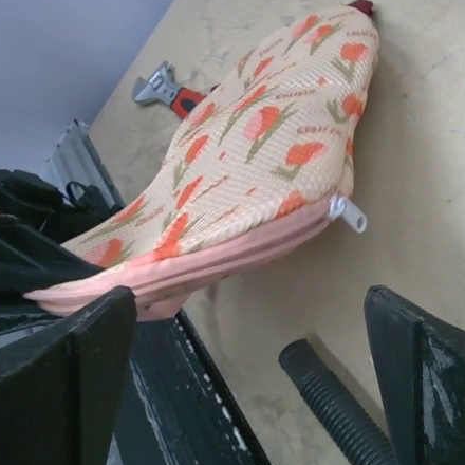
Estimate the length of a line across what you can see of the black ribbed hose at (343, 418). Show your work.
True size ≈ 2.3 cm
Edges: (328, 431), (361, 406)
Size in pixels = √((361 − 328)² + (431 − 406)²) = 41 px
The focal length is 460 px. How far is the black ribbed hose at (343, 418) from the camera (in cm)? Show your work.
Depth = focal length × true size / size in pixels = 460 × 2.3 / 41 = 25.8 cm
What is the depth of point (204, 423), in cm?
34.0
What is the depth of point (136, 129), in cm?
58.3
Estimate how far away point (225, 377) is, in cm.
34.6
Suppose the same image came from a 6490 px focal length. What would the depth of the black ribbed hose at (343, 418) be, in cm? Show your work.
Depth = focal length × true size / size in pixels = 6490 × 2.3 / 41 = 364.1 cm
